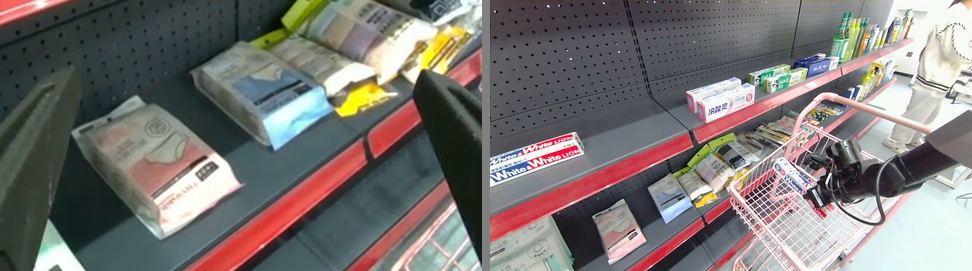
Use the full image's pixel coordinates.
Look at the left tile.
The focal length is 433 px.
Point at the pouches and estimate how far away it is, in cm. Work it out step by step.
Pixel: (158, 167)
Edge pixels: (117, 193), (190, 131)
Span in the image = √((190 - 117)² + (193 - 131)²) = 96 px
Real span ≈ 12.0 cm
Depth = focal length · real span / span in the image = 433 · 12.0 / 96 = 54.1 cm
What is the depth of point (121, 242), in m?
0.493
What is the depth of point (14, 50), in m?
0.535
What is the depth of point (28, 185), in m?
0.093
